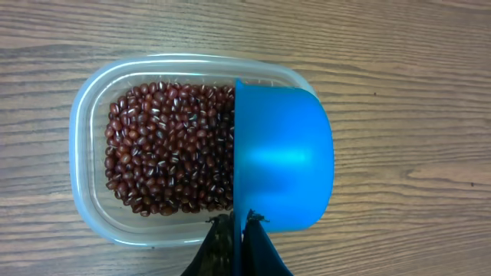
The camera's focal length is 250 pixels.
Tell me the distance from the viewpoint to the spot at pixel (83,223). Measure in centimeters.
I'd say 20.2 centimeters.
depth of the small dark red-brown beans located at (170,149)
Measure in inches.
Roughly 6.9 inches.
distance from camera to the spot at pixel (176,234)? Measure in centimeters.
Around 15.5 centimeters.
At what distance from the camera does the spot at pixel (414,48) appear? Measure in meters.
0.292 meters.
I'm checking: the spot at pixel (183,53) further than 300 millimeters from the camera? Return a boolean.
False
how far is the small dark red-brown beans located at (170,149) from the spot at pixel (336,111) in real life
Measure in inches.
Somewhere around 7.1 inches.
